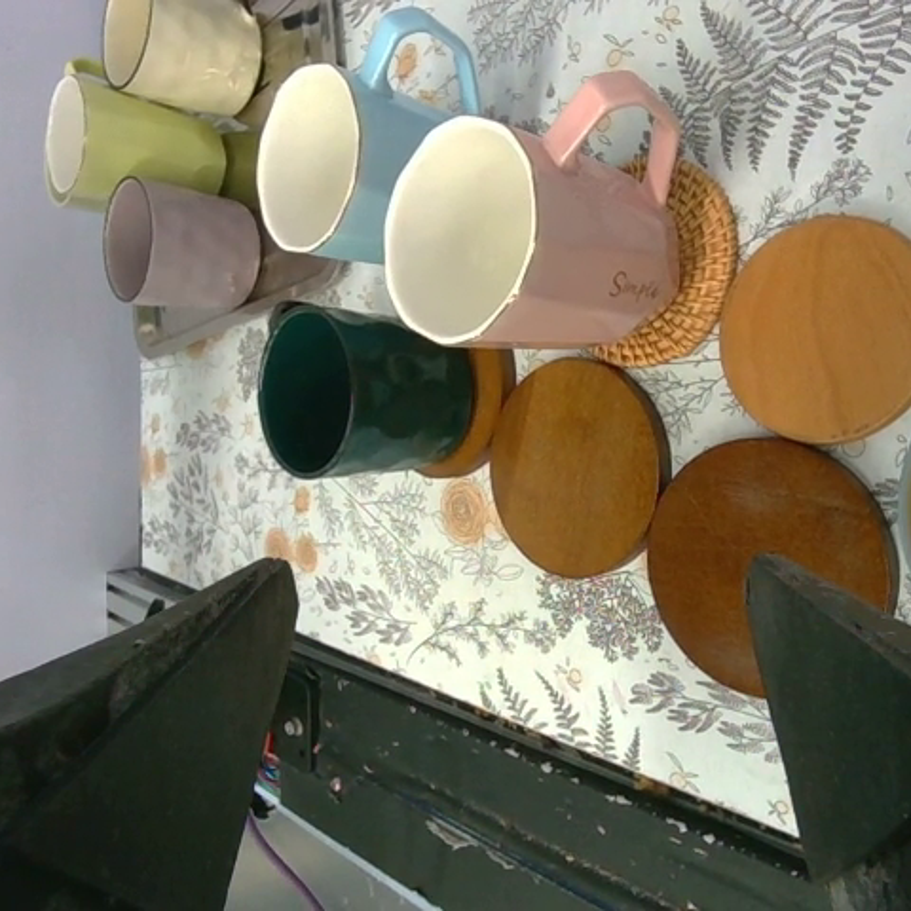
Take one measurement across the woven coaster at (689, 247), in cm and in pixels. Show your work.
Real span ≈ 8.4 cm
Edges: (640, 365), (722, 189)
Span in pixels = √((722 − 640)² + (365 − 189)²) = 194 px
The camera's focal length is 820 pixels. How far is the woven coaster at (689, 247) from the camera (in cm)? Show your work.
Distance = focal length × real span ÷ span in pixels = 820 × 8.4 ÷ 194 = 35.5 cm
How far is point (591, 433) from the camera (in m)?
0.40
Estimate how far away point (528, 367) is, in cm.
44.2
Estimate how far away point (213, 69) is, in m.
0.58
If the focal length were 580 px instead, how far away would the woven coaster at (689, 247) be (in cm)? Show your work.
Distance = focal length × real span ÷ span in pixels = 580 × 8.4 ÷ 194 = 25.1 cm
